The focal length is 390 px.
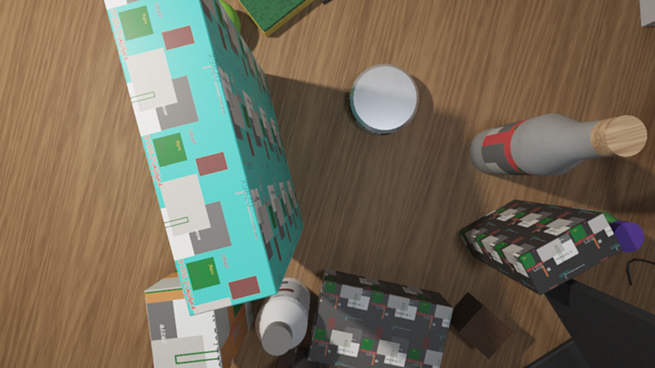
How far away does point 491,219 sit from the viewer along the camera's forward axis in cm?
49.1

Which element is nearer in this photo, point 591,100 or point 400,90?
point 400,90

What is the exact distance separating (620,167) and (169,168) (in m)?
0.56

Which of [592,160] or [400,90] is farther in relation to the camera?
[592,160]

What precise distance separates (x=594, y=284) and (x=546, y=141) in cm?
28.9

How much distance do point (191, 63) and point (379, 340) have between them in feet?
1.23

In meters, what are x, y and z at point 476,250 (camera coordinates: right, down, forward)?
(0.184, 0.083, 0.486)

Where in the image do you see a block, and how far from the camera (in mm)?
[479, 326], 471 mm

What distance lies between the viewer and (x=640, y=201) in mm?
520

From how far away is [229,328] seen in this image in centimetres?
40.8

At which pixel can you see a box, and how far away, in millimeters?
[209,148], 229 millimeters

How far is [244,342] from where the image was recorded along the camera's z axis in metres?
0.52

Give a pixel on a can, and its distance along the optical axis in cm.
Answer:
[383, 99], 48.0 cm

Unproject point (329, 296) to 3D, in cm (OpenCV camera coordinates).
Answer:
(0.2, 13.2, 46.1)

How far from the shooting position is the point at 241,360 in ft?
1.72

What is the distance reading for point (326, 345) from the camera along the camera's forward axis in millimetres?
463

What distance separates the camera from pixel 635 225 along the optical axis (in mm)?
388

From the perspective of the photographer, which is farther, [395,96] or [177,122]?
[395,96]

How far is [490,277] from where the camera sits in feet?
1.71

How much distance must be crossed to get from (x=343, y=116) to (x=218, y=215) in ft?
1.03
